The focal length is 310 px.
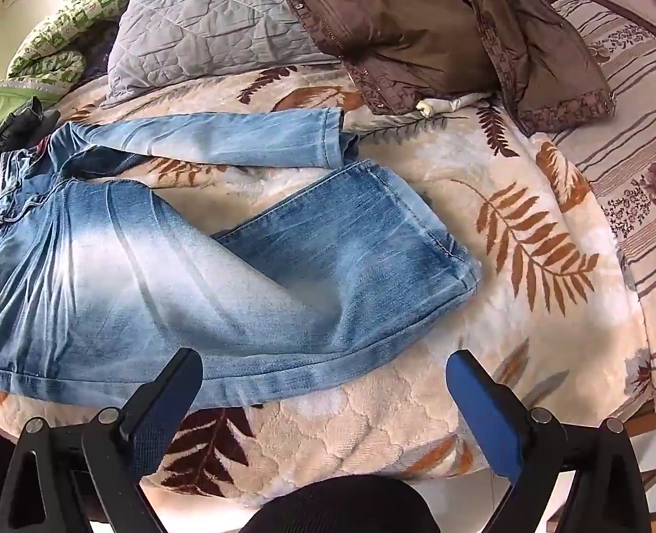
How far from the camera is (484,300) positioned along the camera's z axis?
22.7cm

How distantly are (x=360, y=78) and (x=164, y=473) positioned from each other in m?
0.494

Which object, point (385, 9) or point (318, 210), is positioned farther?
point (385, 9)

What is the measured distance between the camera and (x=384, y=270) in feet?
0.706

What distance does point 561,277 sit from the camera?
0.230 meters

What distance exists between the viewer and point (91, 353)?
0.177 metres

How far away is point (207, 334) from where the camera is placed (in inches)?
7.42

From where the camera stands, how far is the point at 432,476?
0.168 metres

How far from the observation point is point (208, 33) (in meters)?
0.370

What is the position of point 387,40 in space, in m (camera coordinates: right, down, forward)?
(0.079, -0.296, 0.318)

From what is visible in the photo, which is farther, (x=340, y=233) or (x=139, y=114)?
(x=139, y=114)

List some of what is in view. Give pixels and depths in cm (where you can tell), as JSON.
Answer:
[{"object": "jeans", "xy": [127, 280], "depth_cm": 19.6}, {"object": "grey quilted pillow", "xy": [197, 21], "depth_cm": 35.9}, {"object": "striped sheet", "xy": [639, 180]}, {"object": "brown garment", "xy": [416, 21], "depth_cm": 30.1}]

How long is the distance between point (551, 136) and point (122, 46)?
0.745 m

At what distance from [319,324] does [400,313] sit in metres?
0.053

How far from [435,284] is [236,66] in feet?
1.565

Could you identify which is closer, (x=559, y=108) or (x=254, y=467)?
(x=254, y=467)

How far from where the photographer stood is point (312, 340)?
0.620ft

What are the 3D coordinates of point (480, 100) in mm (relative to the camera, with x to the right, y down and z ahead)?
(258, -277, 416)
